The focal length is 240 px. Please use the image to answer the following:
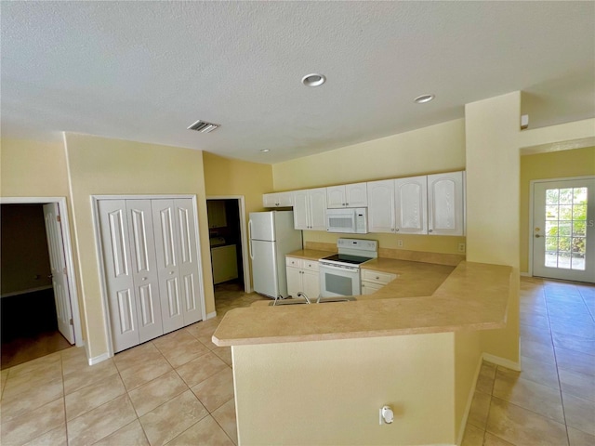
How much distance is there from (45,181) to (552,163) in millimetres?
8121

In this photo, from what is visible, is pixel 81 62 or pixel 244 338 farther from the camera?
pixel 81 62

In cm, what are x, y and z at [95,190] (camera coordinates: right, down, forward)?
(-237, -38, 283)

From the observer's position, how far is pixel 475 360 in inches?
85.6

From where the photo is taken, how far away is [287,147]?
3.77 m

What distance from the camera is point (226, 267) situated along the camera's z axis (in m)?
5.73

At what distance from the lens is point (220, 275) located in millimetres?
5602

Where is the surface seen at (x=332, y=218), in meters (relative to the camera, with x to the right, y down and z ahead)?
(0.56, -0.07, 3.86)

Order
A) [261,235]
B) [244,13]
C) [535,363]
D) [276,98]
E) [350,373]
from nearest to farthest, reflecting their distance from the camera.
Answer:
[244,13] < [350,373] < [276,98] < [535,363] < [261,235]

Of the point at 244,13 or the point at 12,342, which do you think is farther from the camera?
the point at 12,342

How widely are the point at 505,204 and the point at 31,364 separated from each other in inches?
214

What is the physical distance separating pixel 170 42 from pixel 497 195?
2.84 meters

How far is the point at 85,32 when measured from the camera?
119 cm

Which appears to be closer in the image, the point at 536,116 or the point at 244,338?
the point at 244,338

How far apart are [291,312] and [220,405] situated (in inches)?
56.0

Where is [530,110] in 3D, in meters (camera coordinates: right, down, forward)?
(2.52, -1.22, 2.61)

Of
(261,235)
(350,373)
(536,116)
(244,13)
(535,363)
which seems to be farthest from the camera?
(261,235)

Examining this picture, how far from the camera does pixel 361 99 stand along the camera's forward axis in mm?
2164

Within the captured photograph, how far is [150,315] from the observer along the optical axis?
3264 millimetres

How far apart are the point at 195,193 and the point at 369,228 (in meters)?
2.64

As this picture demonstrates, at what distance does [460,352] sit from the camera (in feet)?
5.30

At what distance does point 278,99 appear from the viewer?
2.08 m

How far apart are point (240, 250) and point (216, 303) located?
68.7 inches
